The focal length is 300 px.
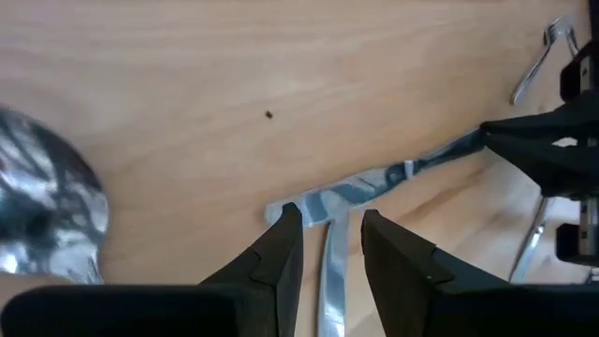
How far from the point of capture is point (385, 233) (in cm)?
8.3

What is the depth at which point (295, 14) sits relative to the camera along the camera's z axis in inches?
6.36

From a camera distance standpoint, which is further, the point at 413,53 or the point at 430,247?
the point at 413,53

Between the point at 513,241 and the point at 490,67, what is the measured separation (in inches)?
6.81

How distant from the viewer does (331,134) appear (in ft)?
0.580

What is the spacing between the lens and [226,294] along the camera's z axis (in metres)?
0.035

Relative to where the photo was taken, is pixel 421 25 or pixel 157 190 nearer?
pixel 157 190

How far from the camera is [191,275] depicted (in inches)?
5.34

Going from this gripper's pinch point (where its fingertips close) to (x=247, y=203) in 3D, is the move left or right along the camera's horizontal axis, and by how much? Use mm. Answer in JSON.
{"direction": "left", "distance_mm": 37}

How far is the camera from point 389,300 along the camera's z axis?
0.079 meters

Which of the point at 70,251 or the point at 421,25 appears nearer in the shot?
the point at 70,251

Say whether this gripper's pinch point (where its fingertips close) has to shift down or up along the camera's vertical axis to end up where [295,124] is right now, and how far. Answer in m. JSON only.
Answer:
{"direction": "up", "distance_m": 0.044}

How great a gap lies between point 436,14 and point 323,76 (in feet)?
0.410

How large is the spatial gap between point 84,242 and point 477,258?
286 millimetres

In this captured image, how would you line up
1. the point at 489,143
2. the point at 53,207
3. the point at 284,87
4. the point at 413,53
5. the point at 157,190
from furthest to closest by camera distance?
the point at 489,143 > the point at 413,53 > the point at 284,87 > the point at 157,190 > the point at 53,207

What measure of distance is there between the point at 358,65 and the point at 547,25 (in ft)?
1.003

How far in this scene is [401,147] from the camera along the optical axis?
0.210m

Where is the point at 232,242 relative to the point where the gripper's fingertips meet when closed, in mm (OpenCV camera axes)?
(-44, 15, 36)

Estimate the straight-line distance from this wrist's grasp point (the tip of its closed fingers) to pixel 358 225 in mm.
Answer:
85

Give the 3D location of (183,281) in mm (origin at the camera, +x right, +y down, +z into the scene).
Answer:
(-52, 49, 134)

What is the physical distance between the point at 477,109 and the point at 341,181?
0.541 feet

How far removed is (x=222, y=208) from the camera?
0.468 ft

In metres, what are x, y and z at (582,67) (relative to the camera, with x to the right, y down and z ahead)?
(0.248, -0.092, 0.266)

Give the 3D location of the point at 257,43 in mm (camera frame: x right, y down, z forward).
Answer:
(-22, -64, 151)

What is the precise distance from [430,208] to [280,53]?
157 mm

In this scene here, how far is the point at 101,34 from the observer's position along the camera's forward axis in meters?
0.115

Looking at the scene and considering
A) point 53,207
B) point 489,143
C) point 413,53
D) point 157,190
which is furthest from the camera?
point 489,143
